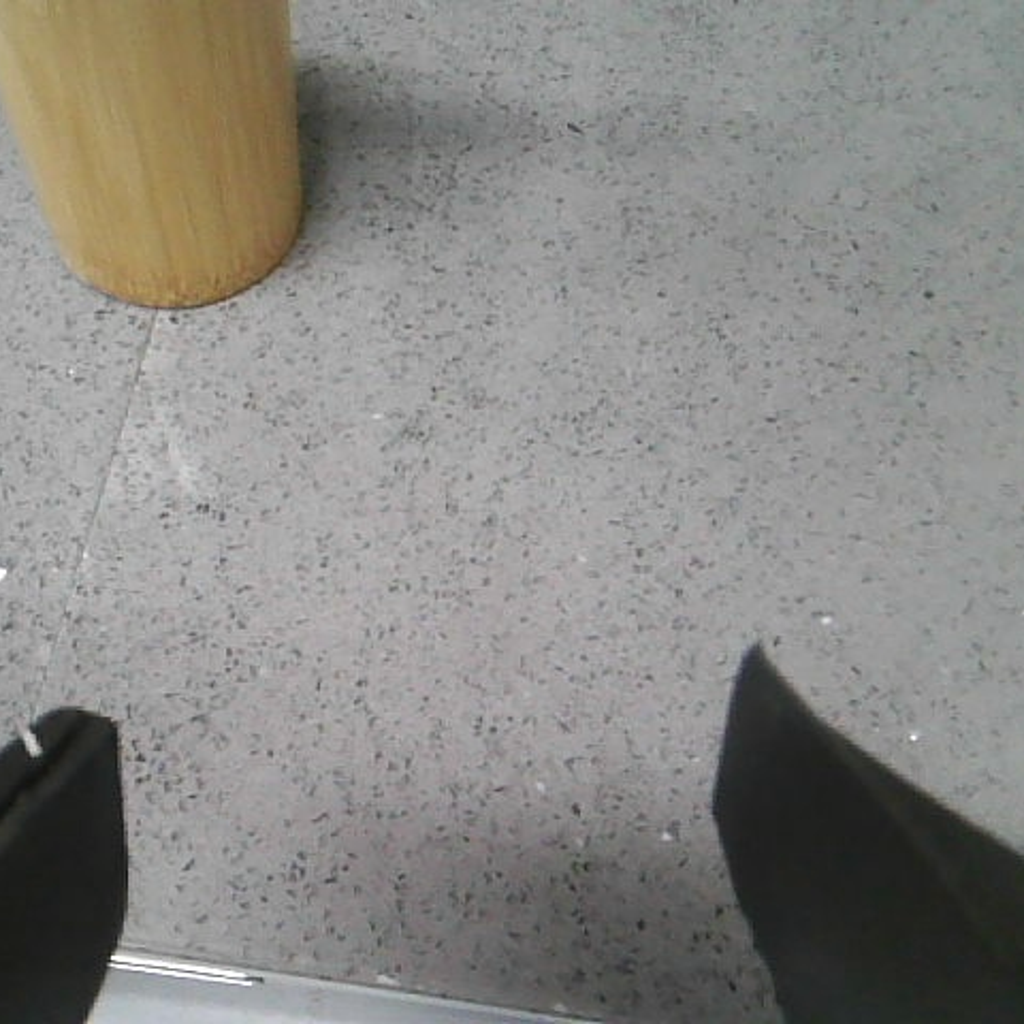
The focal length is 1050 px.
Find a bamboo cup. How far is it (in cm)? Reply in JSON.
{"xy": [148, 139], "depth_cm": 26.6}
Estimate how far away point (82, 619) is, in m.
0.28
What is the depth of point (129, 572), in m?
0.28
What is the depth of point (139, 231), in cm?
29.4
